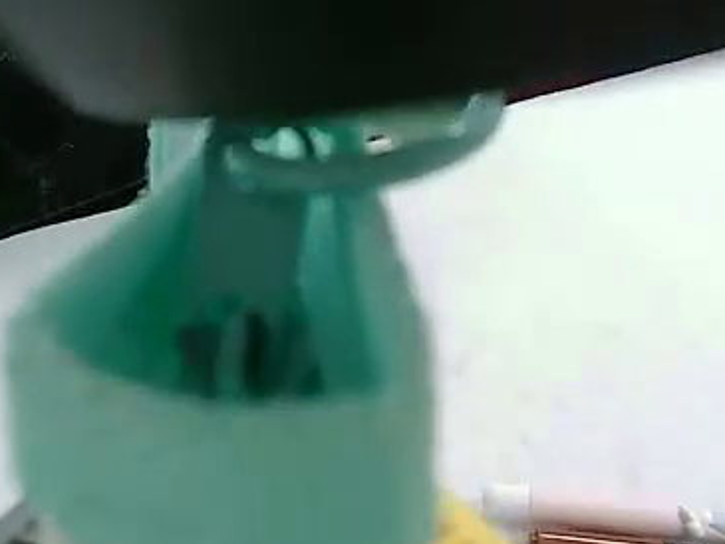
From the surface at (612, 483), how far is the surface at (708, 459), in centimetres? Around 3.7 cm
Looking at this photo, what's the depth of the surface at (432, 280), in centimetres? Around 40.6 cm
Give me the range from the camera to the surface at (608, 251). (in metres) Around 0.425 m
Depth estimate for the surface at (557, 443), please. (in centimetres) Around 32.8 cm
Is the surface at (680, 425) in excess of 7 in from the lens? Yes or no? Yes
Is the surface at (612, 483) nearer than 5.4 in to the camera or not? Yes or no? No
